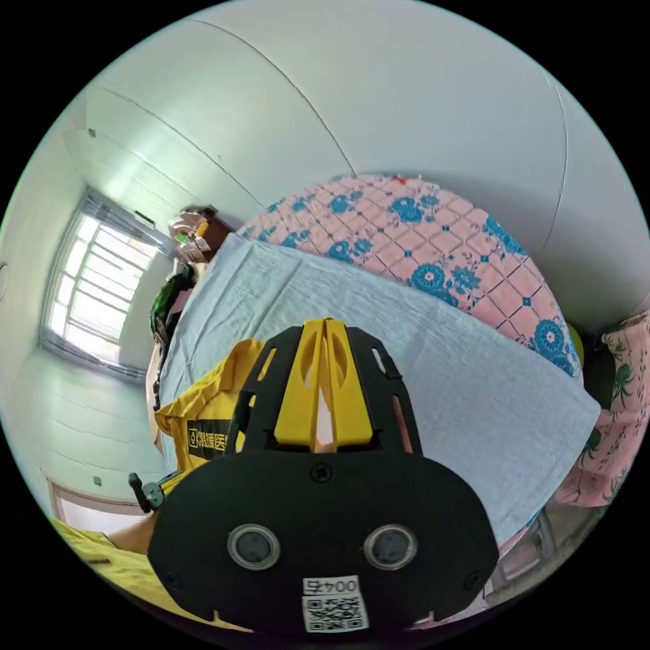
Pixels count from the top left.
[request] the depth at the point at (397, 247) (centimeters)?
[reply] 29.9
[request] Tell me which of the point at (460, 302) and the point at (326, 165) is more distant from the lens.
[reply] point at (326, 165)
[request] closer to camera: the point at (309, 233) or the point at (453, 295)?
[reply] point at (453, 295)
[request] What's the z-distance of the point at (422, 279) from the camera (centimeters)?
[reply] 25.9
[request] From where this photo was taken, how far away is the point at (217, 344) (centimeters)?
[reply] 50.7
